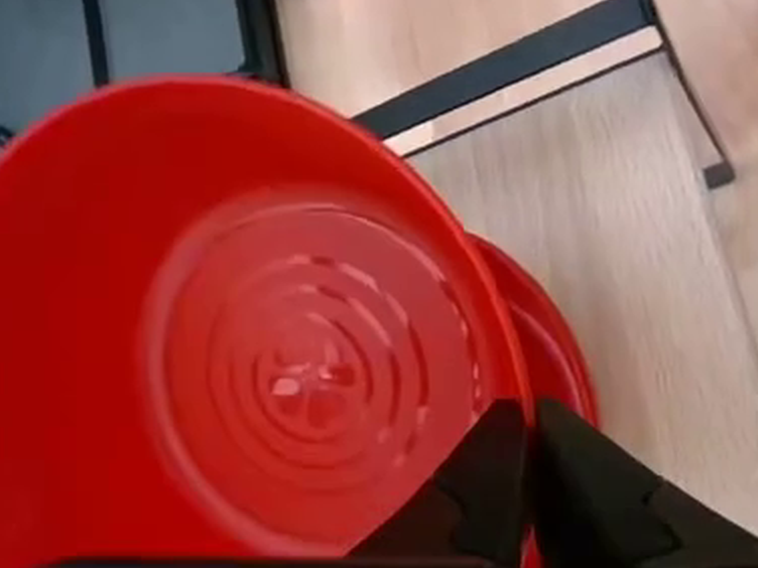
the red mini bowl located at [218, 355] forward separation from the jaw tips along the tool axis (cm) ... 5
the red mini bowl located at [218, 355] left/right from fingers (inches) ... 3 left
